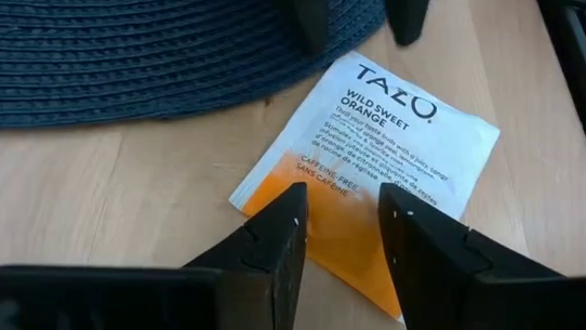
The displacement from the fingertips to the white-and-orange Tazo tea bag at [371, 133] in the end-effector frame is 0.02 m to the right, 0.01 m up and 0.03 m forward.
